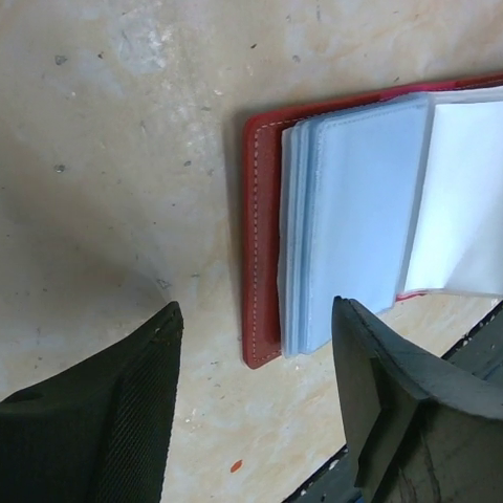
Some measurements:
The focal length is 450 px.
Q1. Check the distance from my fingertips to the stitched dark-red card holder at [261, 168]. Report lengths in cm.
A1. Around 4.6 cm.

